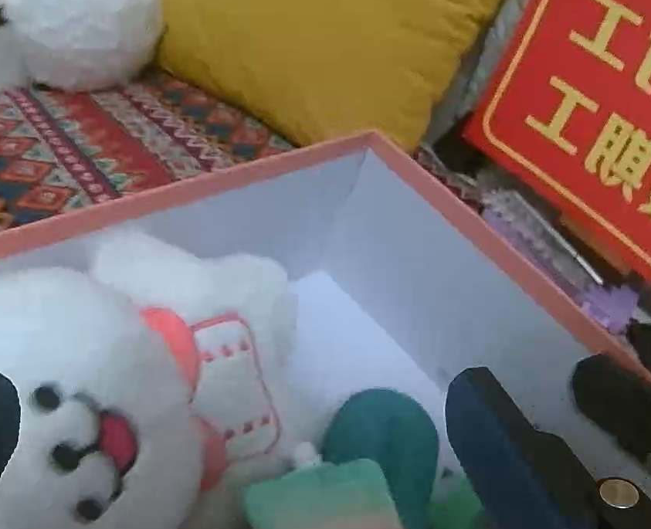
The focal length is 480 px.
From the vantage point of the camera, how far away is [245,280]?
29.0cm

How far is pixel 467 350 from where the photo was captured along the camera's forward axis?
382mm

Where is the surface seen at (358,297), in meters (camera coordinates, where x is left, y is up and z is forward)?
(-0.029, -0.029, 0.447)

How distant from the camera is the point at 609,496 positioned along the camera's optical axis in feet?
0.226

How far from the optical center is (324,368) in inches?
15.37

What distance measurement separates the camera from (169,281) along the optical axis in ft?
0.825

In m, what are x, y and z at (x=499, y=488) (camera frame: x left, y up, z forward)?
(-0.033, -0.041, 0.086)

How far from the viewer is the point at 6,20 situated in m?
0.463

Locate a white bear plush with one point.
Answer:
(53,422)

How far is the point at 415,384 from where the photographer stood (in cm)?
40.4

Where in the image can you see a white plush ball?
[83,5]

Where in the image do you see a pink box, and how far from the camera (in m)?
(83, 222), 0.241 m

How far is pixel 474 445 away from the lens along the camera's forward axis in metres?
0.098
